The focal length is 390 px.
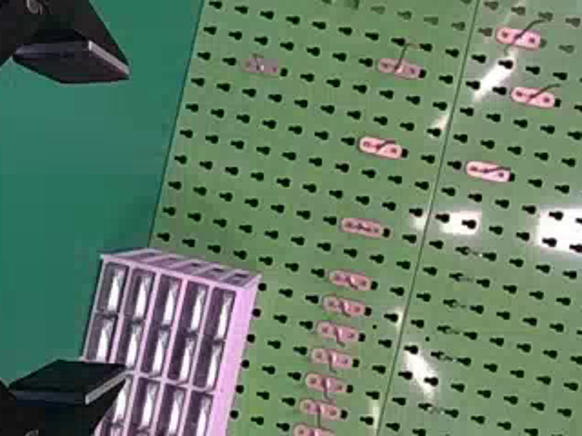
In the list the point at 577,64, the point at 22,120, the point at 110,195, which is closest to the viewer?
the point at 22,120

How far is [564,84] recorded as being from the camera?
2.215ft

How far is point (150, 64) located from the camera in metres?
0.613

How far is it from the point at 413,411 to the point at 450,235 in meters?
0.333

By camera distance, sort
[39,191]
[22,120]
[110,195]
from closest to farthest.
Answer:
[22,120] → [39,191] → [110,195]

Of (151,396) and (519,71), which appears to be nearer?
(151,396)

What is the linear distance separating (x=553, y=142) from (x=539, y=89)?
0.325 feet

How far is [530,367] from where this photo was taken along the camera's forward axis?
685 millimetres

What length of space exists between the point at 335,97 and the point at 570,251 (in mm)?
510

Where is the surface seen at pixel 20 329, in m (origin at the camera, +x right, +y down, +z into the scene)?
(-0.313, 0.130, 0.471)

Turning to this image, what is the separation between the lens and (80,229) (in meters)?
0.540

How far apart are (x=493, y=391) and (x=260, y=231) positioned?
519mm

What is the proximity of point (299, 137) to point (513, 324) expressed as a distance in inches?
20.50

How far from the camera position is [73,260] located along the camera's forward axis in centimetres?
53.9

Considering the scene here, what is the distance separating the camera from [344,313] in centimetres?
72.0

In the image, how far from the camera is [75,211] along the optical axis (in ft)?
1.707

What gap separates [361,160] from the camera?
714 millimetres

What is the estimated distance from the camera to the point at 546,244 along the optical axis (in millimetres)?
682

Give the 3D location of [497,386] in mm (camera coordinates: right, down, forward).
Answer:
(379, 308, 691)

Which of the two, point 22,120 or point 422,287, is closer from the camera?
point 22,120

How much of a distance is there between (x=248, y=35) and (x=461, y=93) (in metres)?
0.406

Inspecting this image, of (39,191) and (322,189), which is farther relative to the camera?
(322,189)

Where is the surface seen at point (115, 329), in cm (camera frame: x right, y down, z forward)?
(-26.1, 16.7, 59.8)
